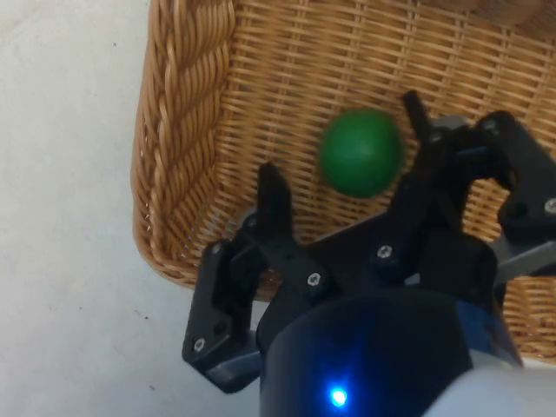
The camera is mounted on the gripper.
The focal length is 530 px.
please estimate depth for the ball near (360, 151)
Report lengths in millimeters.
257 mm, roughly.
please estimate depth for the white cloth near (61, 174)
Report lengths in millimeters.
313 mm, roughly.
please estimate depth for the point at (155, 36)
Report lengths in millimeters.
217 mm, roughly.
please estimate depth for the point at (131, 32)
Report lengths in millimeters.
275 mm, roughly.
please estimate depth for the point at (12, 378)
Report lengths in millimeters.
393 mm, roughly.
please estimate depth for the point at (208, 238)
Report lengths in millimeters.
294 mm, roughly.
